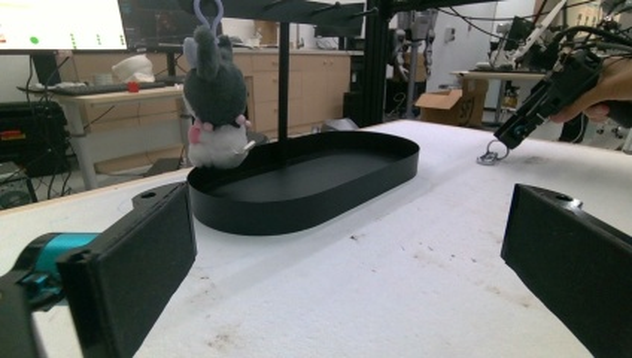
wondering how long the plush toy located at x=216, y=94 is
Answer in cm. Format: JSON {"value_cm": 12.3}
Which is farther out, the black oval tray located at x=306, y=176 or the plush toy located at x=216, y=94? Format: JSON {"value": "black oval tray"}
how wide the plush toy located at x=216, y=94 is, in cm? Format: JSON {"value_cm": 5.5}
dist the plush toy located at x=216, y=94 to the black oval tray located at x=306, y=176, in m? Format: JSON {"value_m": 0.144}
